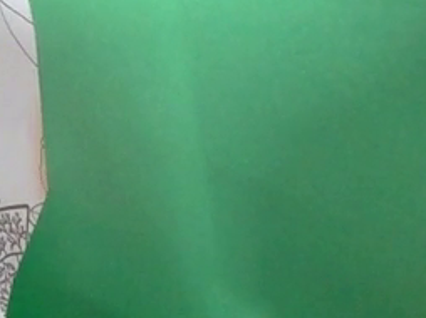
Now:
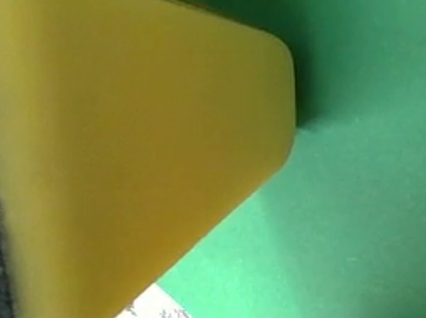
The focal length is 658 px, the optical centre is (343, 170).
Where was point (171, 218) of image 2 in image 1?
out of view
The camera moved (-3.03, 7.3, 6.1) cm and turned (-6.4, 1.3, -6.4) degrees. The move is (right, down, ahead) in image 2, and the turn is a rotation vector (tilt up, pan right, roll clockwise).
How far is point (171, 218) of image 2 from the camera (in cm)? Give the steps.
Match in image 1: out of view, so can't triangulate
Estimated depth ≈ 6.4 cm
